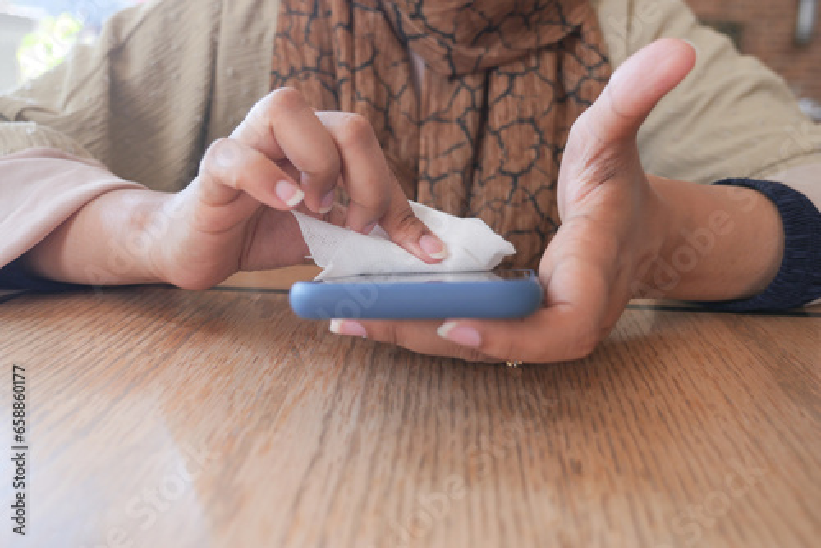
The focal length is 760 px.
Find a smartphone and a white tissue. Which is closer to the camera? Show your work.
Smartphone: pixel (421, 297), depth ≈ 22.5 cm
White tissue: pixel (398, 260), depth ≈ 28.8 cm
Depths: 22.5 < 28.8
Answer: smartphone
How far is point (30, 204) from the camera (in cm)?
36.7
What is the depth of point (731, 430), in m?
0.233
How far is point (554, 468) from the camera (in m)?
0.215
